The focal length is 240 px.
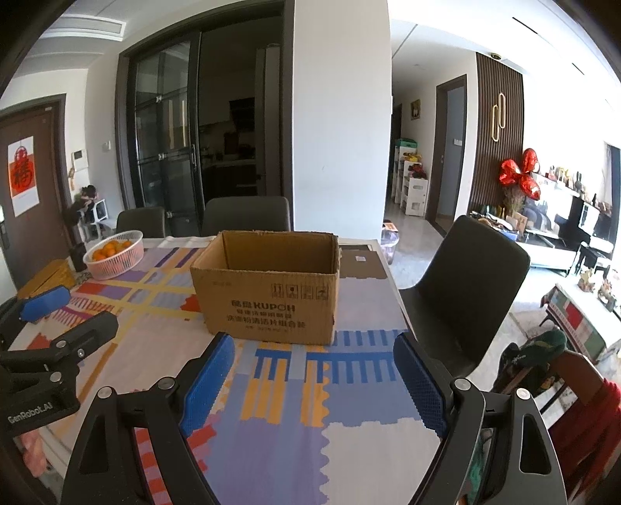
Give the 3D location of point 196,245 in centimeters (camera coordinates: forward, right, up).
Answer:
(77.0, -41.2, 7.9)

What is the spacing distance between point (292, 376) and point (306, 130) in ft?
4.44

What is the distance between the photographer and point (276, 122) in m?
1.36

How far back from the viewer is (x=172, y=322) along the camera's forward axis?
434mm

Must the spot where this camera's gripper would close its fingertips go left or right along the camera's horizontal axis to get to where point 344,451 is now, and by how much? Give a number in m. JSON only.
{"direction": "right", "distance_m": 0.038}

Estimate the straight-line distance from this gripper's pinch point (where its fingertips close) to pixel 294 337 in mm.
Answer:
277

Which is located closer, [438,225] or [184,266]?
[184,266]

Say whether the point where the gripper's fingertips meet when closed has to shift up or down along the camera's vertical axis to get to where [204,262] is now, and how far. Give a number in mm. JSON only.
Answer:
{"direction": "up", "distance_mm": 46}

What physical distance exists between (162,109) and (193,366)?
82.10 inches

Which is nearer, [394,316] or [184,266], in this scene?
[394,316]

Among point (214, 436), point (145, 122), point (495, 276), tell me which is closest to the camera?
point (214, 436)

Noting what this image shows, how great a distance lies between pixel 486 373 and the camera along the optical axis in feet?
3.40

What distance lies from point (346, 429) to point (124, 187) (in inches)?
89.35

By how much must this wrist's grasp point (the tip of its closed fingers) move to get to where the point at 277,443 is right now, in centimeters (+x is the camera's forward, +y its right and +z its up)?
(11.8, -4.9, -19.1)

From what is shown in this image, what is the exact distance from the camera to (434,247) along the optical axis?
2.51m

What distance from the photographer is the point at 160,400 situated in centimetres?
6.1

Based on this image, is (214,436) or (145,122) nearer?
(214,436)

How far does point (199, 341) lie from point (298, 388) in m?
0.21

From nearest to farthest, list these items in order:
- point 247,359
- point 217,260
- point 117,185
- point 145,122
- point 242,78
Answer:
point 247,359 < point 217,260 < point 145,122 < point 117,185 < point 242,78

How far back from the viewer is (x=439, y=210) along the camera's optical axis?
3.29 m

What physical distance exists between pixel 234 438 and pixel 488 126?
2.82 meters

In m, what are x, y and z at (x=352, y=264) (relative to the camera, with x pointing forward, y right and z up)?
(0.655, 0.105, 0.009)

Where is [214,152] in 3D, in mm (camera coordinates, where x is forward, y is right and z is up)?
(3061, -1483, 1719)

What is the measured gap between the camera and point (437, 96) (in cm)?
241.9

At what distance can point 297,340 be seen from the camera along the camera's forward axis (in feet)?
1.30

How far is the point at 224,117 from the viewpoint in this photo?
2576 millimetres

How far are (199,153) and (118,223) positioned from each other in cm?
86.9
